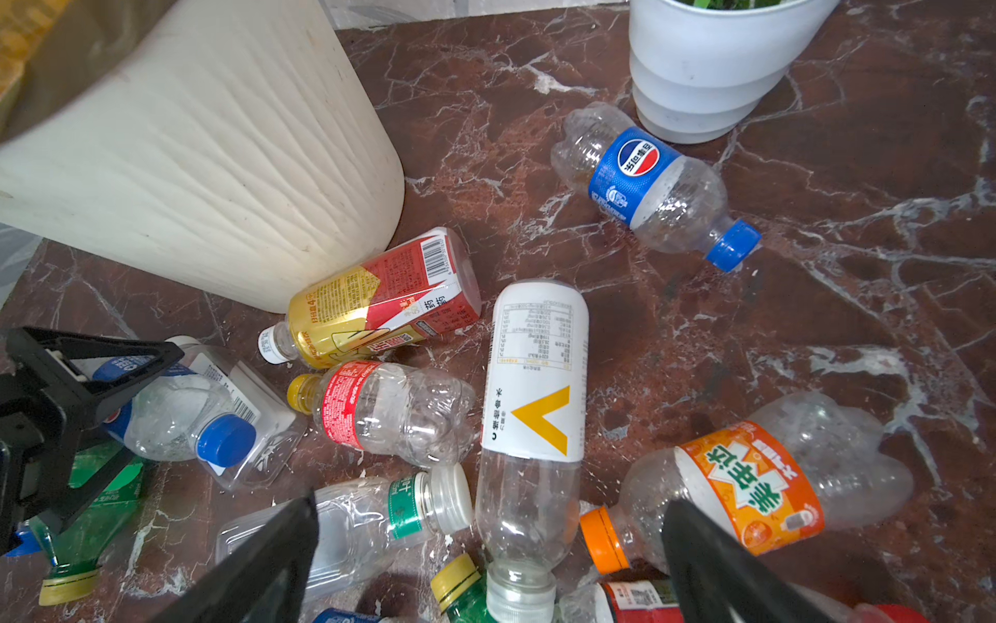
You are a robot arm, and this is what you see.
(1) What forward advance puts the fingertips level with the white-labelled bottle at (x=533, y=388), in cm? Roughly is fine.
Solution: 10 cm.
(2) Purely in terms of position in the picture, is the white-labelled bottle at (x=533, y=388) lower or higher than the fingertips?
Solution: Higher.
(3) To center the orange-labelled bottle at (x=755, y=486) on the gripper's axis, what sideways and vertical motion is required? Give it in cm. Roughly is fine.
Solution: Right: 14 cm; down: 6 cm.
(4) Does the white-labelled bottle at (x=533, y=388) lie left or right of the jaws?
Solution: Right.
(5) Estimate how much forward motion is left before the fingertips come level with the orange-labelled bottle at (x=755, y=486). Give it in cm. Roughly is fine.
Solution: 6 cm.
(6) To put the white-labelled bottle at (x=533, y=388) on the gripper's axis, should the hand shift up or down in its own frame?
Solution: Down.
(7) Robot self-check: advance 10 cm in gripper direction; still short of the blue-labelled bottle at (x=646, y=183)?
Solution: Yes.
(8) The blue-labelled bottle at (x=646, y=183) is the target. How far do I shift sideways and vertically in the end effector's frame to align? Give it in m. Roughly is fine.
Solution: Right: 0.11 m; up: 0.05 m.
